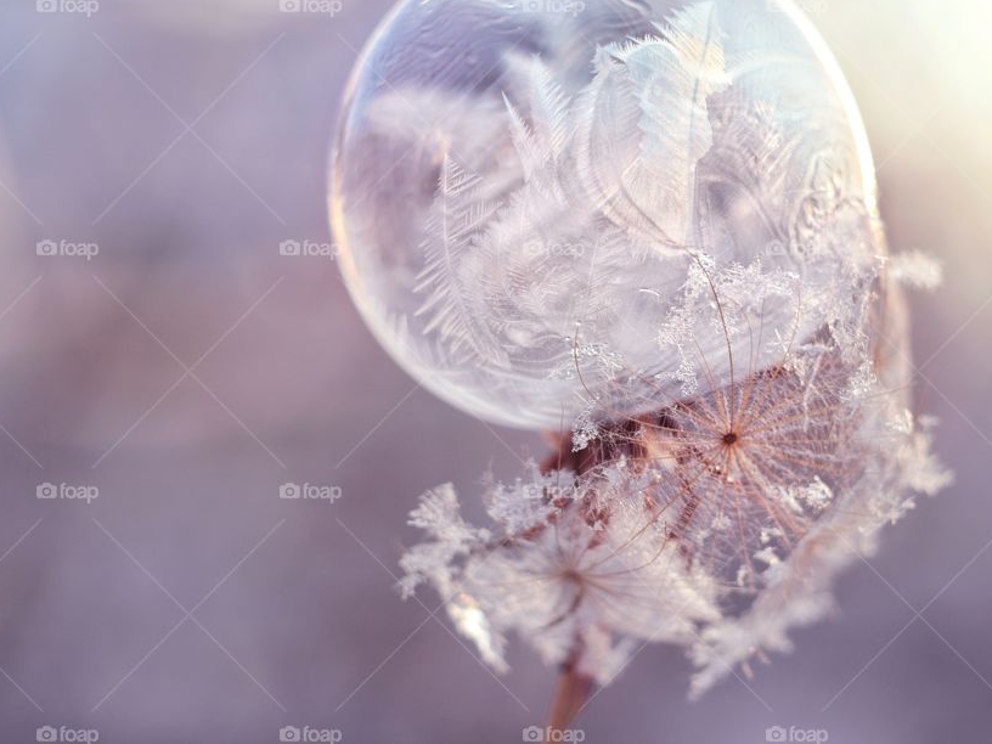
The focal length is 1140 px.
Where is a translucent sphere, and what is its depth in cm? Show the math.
Location: (589, 165)
Edge pixels: (345, 272), (832, 63)
Span in pixels = √((832 − 345)² + (272 − 63)²) = 530 px
True span ≈ 3.4 cm
Depth = focal length × true span ÷ span in pixels = 1140 × 3.4 ÷ 530 = 7.3 cm
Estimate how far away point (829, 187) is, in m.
0.074
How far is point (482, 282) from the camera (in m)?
0.073
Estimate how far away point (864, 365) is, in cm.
7.6
